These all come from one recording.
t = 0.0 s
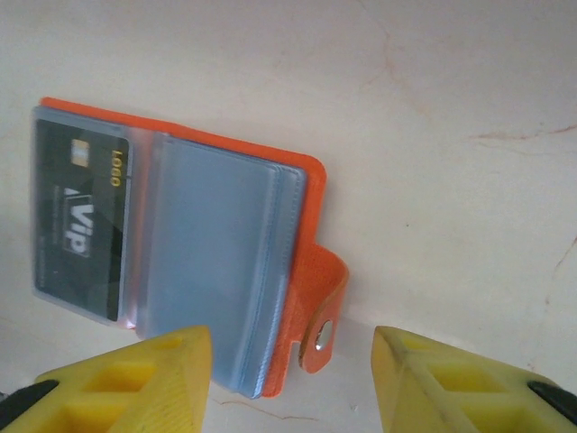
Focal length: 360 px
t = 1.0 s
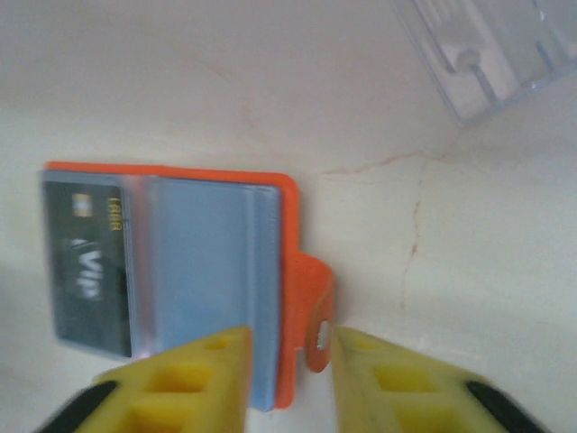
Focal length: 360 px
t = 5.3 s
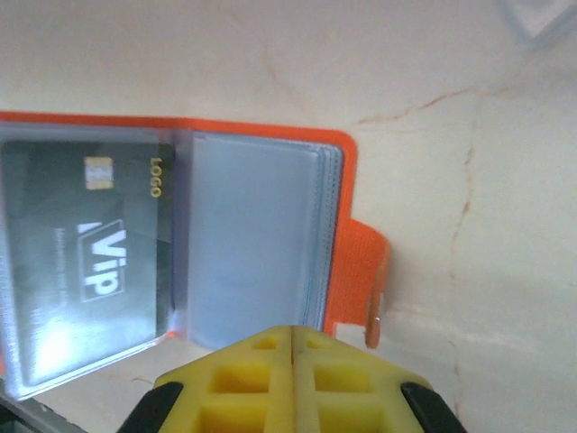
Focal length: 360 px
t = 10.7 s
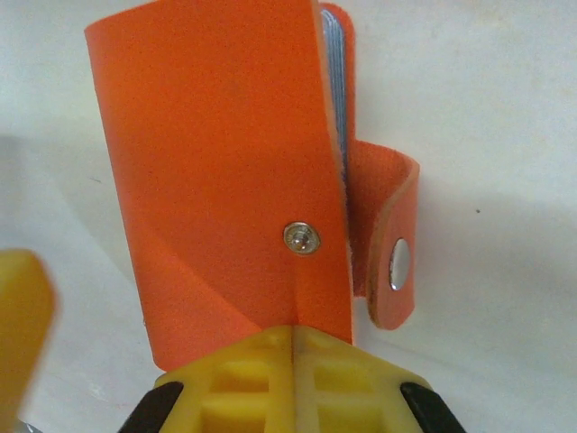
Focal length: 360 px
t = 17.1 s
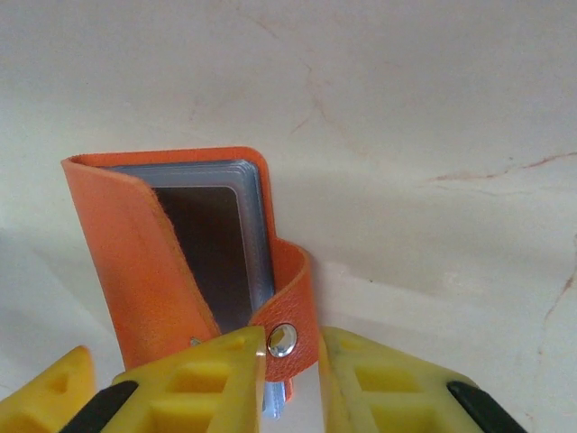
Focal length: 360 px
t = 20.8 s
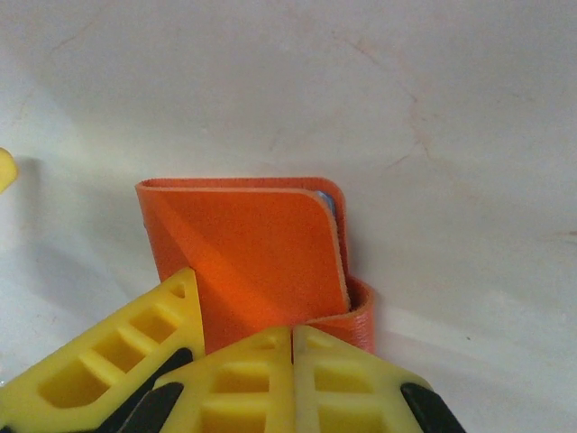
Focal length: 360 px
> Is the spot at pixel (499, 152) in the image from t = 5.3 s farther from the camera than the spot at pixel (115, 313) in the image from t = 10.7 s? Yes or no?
No
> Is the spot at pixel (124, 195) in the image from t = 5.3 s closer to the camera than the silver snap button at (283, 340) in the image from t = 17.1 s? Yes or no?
No
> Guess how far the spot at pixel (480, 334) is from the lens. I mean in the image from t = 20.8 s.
Approx. 94 mm
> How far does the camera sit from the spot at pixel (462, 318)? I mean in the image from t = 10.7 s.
Approx. 89 mm
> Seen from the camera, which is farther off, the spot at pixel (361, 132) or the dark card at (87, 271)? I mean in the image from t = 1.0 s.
The dark card at (87, 271)
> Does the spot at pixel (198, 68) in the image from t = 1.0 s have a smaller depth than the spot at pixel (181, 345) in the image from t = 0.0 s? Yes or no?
No
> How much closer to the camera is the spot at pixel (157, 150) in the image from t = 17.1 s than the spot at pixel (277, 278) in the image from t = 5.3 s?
26 mm
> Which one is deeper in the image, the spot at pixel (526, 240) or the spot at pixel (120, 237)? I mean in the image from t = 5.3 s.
The spot at pixel (120, 237)
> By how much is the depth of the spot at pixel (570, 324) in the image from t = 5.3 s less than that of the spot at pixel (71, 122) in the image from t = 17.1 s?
21 mm
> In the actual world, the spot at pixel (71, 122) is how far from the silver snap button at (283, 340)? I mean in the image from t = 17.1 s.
Approx. 106 mm
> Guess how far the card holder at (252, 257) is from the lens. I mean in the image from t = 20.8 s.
Approx. 105 mm
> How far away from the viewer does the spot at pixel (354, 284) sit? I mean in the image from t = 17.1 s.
Approx. 113 mm
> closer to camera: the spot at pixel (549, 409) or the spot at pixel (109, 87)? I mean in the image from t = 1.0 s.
The spot at pixel (549, 409)
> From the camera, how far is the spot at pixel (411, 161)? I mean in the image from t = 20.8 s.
Approx. 87 mm
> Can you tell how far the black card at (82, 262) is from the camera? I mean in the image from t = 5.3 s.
Approx. 123 mm
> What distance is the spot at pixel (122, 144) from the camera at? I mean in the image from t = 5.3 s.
Approx. 124 mm
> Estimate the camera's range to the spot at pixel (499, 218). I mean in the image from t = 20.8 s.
Approx. 82 mm
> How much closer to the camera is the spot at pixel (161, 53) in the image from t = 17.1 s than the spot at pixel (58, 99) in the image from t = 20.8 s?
29 mm
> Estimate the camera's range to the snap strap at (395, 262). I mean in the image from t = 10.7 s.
Approx. 68 mm
